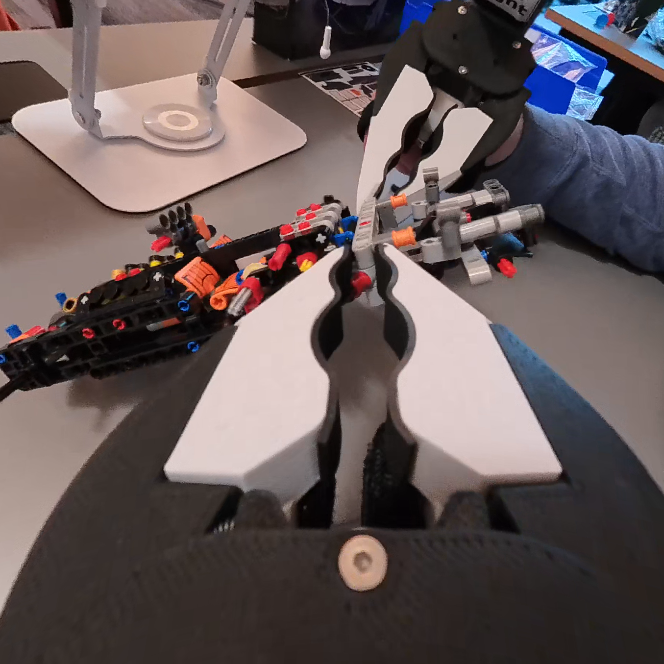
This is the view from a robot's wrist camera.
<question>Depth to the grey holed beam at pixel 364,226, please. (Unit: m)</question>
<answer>0.16 metres</answer>
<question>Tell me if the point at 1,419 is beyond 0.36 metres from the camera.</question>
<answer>No</answer>
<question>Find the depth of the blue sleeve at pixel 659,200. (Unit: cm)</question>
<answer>35 centimetres</answer>
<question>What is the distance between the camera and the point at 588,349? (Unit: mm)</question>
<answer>338 millimetres</answer>
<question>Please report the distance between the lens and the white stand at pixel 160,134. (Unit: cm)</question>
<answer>36 centimetres</answer>
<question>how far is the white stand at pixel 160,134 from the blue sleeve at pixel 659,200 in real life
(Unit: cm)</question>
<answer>48 centimetres</answer>
